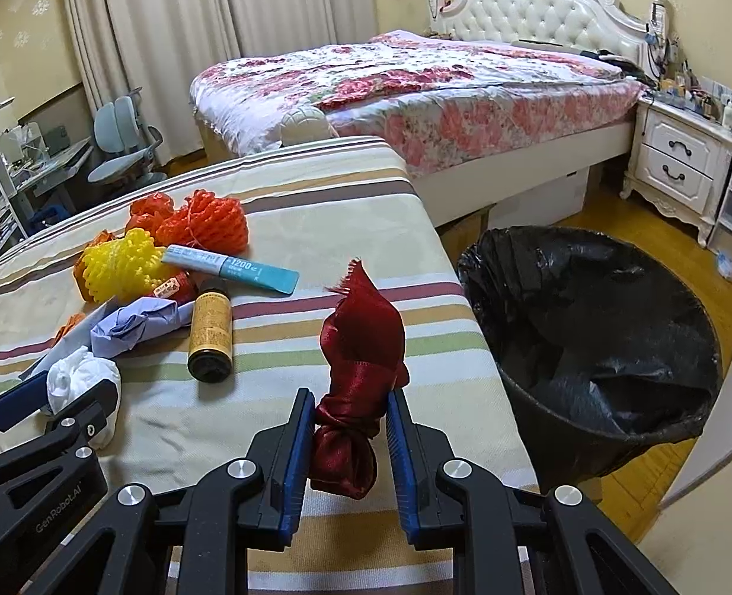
Tell me the distance from the viewpoint to the bed seen at 408,88. Use cm. Just the number. 73.4
Checking: how far is the point at 180,421 from my camera right now in cm? Just the number. 15.9
What's the distance between the knotted dark red ribbon seen at 358,360 and the black bag seen at 587,330 in cm? Just the number. 35.6
Between the point at 180,421 and the bed seen at 408,88, what's the distance in cm? Just the number. 81.3
How far away from the viewer does the knotted dark red ribbon seen at 358,360 sit in cm? Just the number. 11.6
